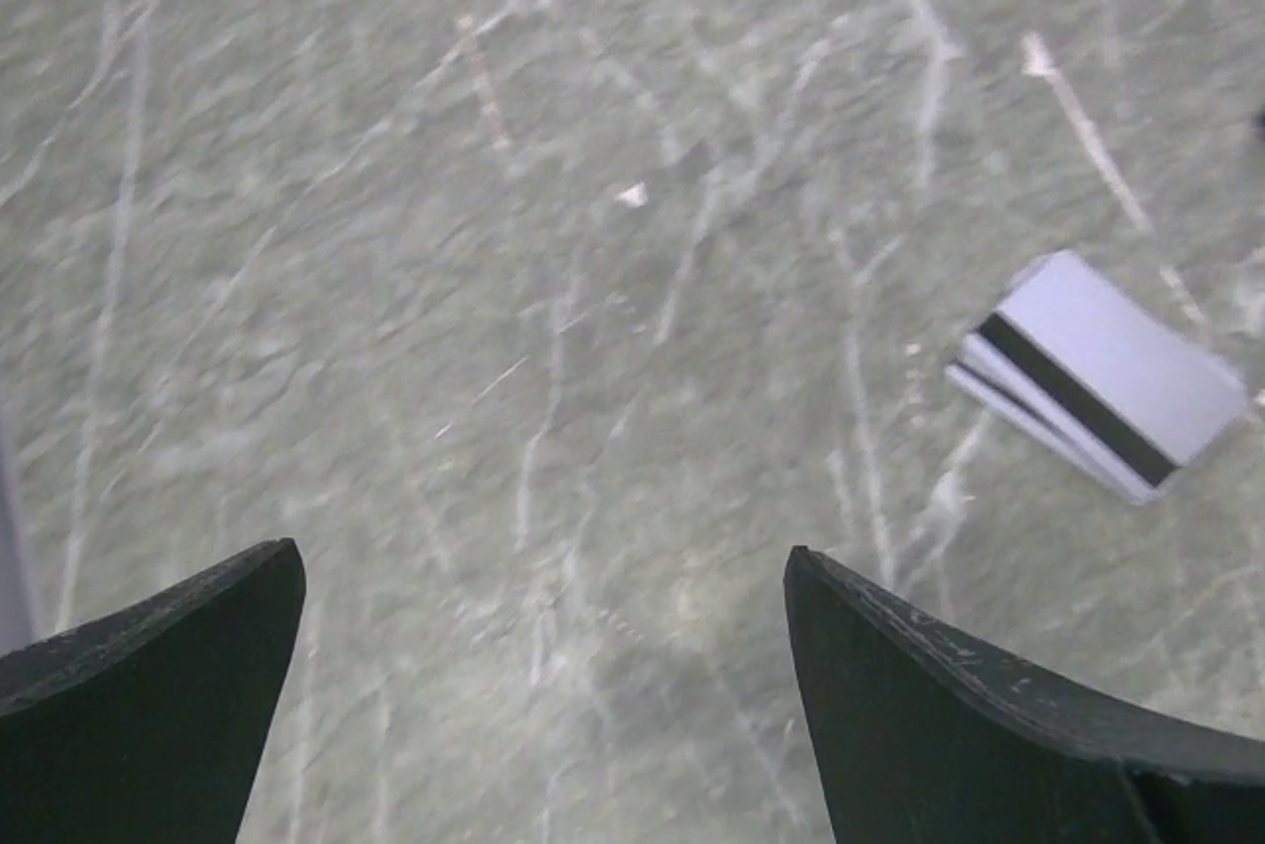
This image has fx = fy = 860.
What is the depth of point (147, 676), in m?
0.097
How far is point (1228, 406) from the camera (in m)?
0.306
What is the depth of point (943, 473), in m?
0.332
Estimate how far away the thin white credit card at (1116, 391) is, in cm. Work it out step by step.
Actual size ~ 8.8 cm
Edges: (998, 306), (1201, 453)
Size in pixels = sqrt((1201 - 998)**2 + (453 - 306)**2) = 251 px
Distance from the camera = focal length * actual size / size in pixels = 860 * 8.8 / 251 = 30.2 cm
